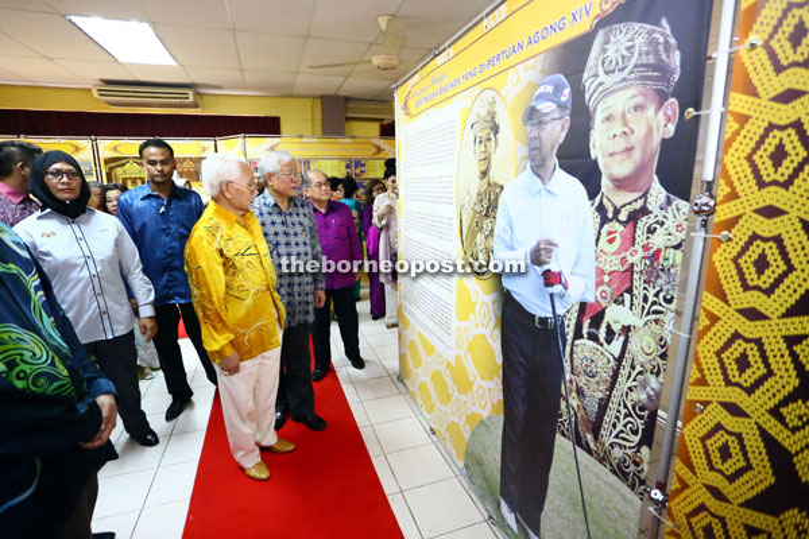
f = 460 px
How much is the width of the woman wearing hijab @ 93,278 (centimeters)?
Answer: 46.2 cm
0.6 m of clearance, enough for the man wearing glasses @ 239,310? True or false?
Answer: true
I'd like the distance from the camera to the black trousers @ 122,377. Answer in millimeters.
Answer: 2556 mm
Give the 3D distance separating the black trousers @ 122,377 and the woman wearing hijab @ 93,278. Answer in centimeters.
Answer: 59.5 cm
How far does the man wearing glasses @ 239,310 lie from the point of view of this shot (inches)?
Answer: 85.7 in
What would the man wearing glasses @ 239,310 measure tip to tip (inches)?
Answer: 62.4 in
